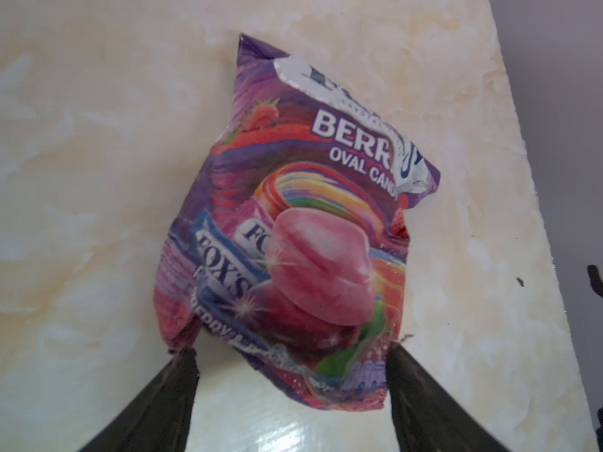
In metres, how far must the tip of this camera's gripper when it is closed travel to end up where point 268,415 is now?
0.044

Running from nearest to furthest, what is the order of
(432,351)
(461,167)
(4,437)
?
1. (4,437)
2. (432,351)
3. (461,167)

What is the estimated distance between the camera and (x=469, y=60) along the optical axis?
198mm

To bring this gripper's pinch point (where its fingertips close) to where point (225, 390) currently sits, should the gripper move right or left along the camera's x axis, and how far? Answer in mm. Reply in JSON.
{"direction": "left", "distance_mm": 31}

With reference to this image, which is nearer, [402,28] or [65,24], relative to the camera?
[65,24]

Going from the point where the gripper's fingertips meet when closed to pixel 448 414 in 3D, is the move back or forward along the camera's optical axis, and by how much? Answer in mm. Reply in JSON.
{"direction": "back", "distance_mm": 30}

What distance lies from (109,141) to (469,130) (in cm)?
22.6

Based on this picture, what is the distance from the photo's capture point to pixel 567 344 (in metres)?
0.206

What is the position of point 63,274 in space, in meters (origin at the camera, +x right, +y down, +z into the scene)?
(-0.094, 0.018, 0.097)

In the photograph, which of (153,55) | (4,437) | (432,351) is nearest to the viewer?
(4,437)

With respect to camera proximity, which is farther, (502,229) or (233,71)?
(502,229)

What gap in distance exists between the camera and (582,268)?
25.4 cm

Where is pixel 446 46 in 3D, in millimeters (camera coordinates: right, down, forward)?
(108, -125, 190)

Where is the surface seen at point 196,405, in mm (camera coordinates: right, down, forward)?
(-46, 72, 110)

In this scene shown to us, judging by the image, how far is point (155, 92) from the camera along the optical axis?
11.4 centimetres

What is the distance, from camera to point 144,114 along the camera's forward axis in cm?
11.2

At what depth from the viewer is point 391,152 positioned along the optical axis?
0.109 meters

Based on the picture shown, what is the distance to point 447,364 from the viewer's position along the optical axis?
0.532 feet

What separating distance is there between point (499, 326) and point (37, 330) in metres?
0.253

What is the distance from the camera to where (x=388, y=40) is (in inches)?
6.70

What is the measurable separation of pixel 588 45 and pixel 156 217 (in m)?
0.359

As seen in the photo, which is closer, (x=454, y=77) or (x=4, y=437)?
(x=4, y=437)

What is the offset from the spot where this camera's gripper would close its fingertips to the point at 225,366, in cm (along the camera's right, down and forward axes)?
(-3.1, 1.2, 1.9)

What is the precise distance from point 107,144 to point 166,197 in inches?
1.25

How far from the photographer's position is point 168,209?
0.112m

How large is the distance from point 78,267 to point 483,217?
238 mm
